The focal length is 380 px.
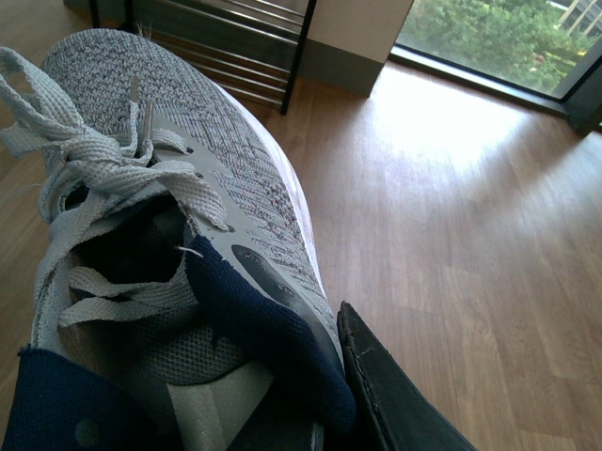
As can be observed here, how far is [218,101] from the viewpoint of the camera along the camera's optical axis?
148mm

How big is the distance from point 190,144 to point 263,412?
92 mm

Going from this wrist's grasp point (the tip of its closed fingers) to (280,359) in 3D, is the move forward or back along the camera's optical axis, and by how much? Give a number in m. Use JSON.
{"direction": "back", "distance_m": 0.035}

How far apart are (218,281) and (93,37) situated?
141 millimetres

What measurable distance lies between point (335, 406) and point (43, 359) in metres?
0.06

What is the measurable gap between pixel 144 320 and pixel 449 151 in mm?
1208

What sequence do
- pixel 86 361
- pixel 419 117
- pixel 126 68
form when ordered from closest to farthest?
pixel 86 361
pixel 126 68
pixel 419 117

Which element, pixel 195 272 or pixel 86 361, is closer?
pixel 195 272

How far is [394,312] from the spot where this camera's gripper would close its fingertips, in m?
0.65

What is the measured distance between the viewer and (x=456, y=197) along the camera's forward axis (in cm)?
101.3

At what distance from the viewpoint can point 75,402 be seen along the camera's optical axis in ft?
0.27

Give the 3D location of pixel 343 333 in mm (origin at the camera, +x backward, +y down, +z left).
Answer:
(-81, 22, -9)

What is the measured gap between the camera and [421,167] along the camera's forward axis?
3.464 ft

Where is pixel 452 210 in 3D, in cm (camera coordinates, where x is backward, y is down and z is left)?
(-97.1, -4.9, -39.4)

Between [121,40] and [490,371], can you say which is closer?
[121,40]

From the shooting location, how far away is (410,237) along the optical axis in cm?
85.8

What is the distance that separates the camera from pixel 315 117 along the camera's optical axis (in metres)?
1.07

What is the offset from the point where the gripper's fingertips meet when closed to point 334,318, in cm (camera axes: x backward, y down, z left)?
(1.3, -0.2, 0.0)

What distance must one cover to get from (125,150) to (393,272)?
0.73 metres

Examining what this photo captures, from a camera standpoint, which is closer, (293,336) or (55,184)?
(293,336)

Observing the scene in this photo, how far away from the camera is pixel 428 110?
4.255 ft

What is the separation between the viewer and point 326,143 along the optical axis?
1002mm

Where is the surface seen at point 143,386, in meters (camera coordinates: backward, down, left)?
(-0.090, 0.038, 0.038)

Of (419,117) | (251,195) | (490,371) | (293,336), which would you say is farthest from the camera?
(419,117)

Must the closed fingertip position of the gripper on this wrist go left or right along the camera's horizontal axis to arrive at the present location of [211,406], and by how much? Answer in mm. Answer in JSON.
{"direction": "left", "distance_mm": 28}

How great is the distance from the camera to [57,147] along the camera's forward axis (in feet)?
0.29

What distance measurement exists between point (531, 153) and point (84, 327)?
1.55 metres
